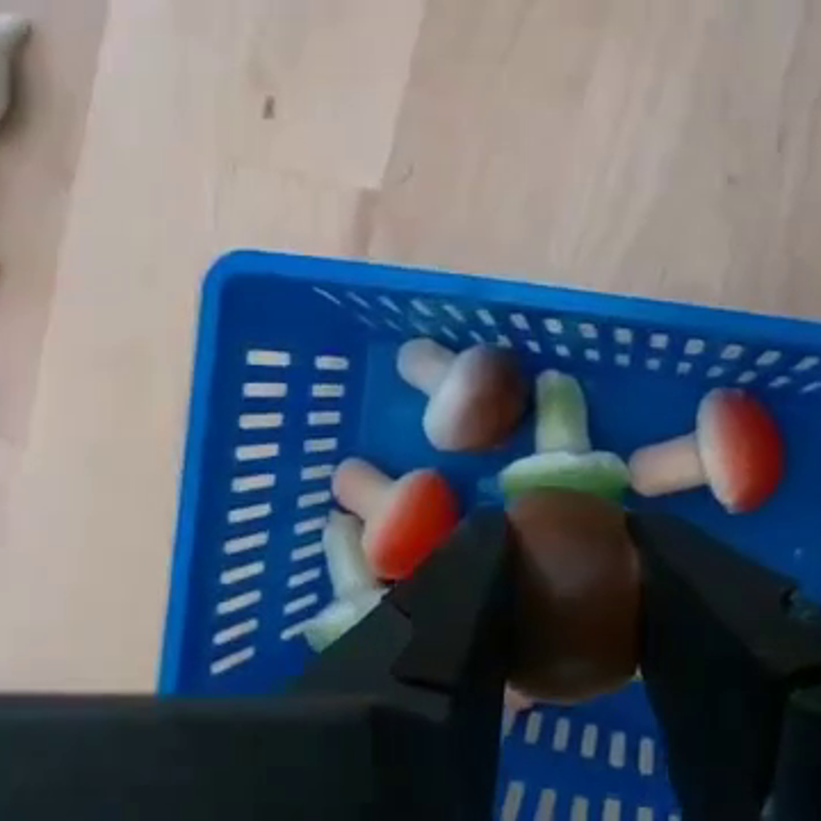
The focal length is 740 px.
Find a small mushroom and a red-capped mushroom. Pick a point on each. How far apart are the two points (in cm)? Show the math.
Small mushroom: at (473, 384), depth: about 16.9 cm
Red-capped mushroom: at (407, 509), depth: about 17.2 cm
Offset across the image: about 3.3 cm
Depth offset = 17.2 - 16.9 = 0.3 cm
Total distance = sqrt(offset across the image^2 + depth offset^2) = sqrt(3.3^2 + 0.3^2) = 3.3 cm
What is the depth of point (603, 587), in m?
0.09
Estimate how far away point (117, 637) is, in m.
0.22
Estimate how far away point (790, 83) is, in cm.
17.9
